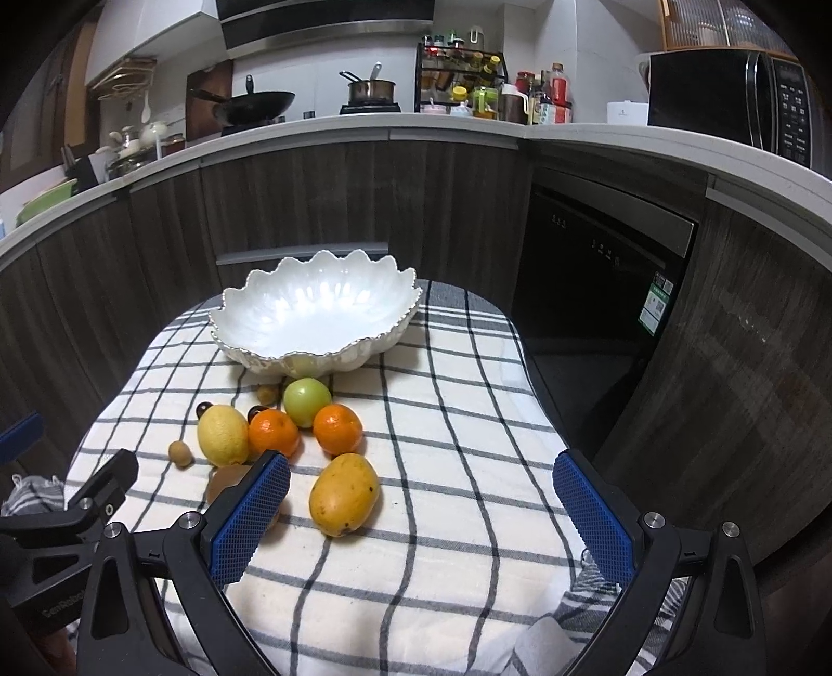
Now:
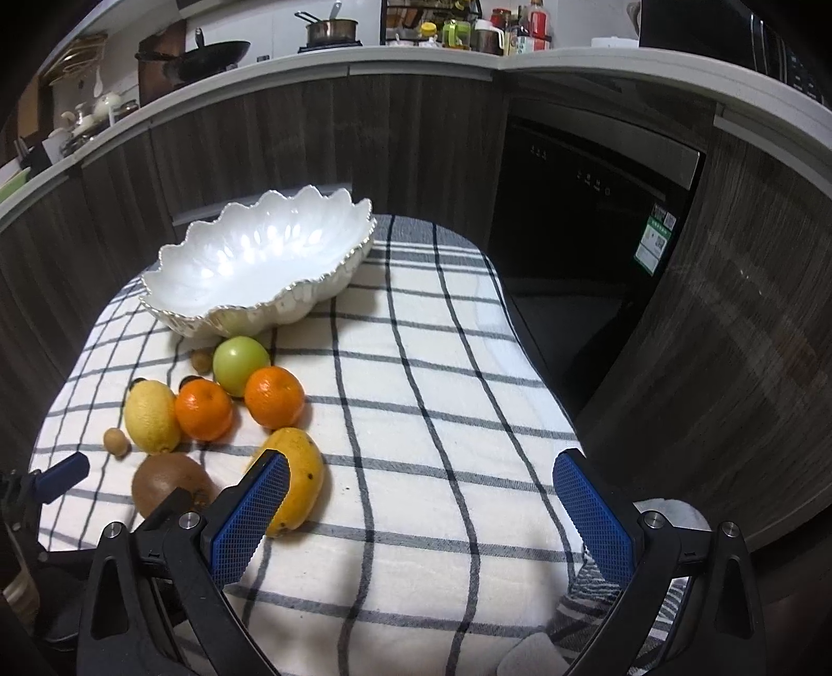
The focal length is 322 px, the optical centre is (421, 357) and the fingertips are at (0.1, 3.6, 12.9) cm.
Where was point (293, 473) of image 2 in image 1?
[358, 485]
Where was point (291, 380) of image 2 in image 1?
[353, 416]
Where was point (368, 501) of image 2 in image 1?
[412, 513]
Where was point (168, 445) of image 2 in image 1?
[239, 460]
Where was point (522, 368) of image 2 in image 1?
[537, 417]
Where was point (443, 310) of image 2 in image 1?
[474, 368]
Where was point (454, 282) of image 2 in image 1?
[483, 344]
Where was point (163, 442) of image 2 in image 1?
[235, 457]
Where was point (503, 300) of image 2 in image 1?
[523, 360]
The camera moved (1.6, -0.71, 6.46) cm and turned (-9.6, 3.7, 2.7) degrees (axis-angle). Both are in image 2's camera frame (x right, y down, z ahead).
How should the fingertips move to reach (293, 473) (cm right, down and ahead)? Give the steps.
Same point in image 1: (358, 485)
Lens distortion: too large to triangulate
Estimated depth ≈ 16.5 cm
Right of the camera ≈ -7.3 cm
Down from the camera ≈ 6.6 cm
From the fingertips = (right, down, depth) − fingertips = (-7.3, 6.6, 16.5) − (0.1, 3.6, 12.9) = (-7.4, 3.0, 3.6) cm
Between the fingers? no
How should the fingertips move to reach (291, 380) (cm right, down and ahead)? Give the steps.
Same point in image 1: (353, 416)
Lens distortion: too large to triangulate
Estimated depth ≈ 21.5 cm
Right of the camera ≈ -9.2 cm
Down from the camera ≈ 1.6 cm
From the fingertips = (right, down, depth) − fingertips = (-9.2, 1.6, 21.5) − (0.1, 3.6, 12.9) = (-9.3, -2.0, 8.6) cm
Between the fingers? no
